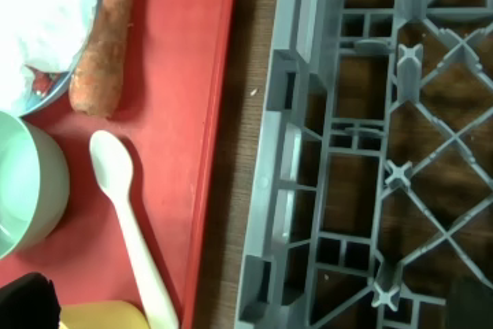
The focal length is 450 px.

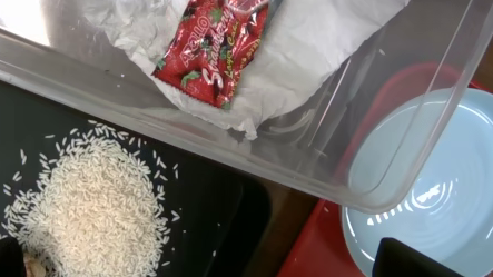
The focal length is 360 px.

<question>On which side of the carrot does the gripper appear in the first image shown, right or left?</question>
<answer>right</answer>
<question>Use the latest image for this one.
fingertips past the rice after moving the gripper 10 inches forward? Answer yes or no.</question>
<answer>Yes</answer>
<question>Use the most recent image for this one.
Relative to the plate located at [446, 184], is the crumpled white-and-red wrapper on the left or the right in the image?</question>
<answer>left</answer>
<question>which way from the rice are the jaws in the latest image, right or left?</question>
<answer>right</answer>
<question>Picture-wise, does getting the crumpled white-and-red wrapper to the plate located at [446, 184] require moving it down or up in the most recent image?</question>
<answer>down</answer>
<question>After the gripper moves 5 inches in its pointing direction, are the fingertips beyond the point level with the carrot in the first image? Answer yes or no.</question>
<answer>No</answer>
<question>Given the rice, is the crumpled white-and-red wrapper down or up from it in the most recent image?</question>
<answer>up</answer>
